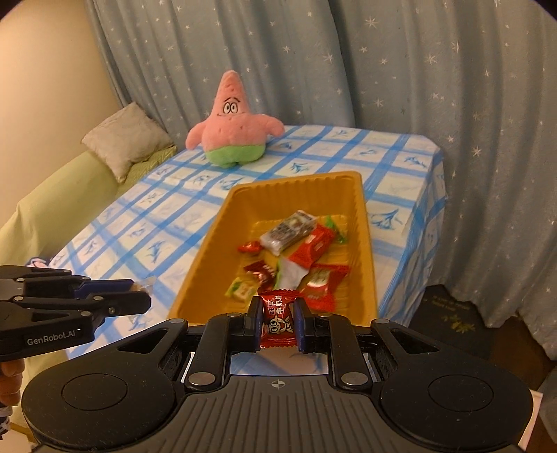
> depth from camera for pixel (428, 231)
Looks like 55.0 cm.
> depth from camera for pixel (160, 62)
Looks like 102.1 cm.
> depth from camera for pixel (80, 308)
Looks like 12.8 cm.
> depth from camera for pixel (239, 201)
Looks like 43.2 cm.
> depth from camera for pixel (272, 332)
Looks like 12.8 cm.
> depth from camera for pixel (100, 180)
Looks like 124.6 cm.
